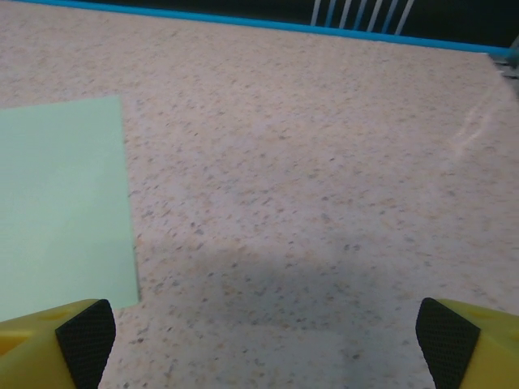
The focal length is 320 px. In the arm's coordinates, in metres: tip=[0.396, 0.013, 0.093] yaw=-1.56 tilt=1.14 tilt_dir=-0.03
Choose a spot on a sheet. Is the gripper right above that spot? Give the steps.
Sheet: pixel (61, 203)
Going straight down, the gripper lands at: (250, 370)
Offset right in the image ≈ -0.127 m
Offset up in the image ≈ 0.094 m
Image right, in the arm's axes = (cos(yaw), sin(yaw)) = (cos(-1.56), sin(-1.56)) = (0.011, -1.000)
Image up, in the arm's axes = (-sin(yaw), cos(yaw)) = (1.000, 0.011)
Move = offset right * image right + offset up * image up = -0.127 * (0.011, -1.000) + 0.094 * (1.000, 0.011) = (0.093, 0.128) m
Goal = tip + move = (0.396, 0.013) + (0.093, 0.128) = (0.489, 0.141) m
Distance to move = sqrt(0.093^2 + 0.128^2) = 0.158 m
Lined up (within 0.02 m)? 0.158 >= 0.02, so no
